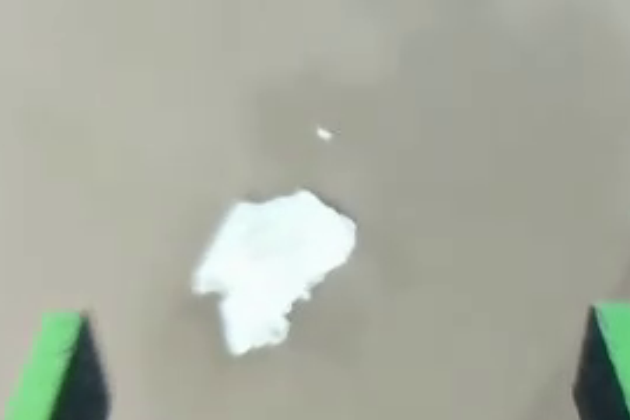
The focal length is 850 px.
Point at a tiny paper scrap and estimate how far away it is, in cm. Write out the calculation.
Pixel: (271, 248)
Opposite edges: (218, 228), (306, 298)
Size in the image = √((306 - 218)² + (298 - 228)²) = 112 px
True size ≈ 5.7 cm
Distance = focal length × true size / size in the image = 850 × 5.7 / 112 = 43.3 cm
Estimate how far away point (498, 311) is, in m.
0.423
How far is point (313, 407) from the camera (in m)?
0.431
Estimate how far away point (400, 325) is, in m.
0.425
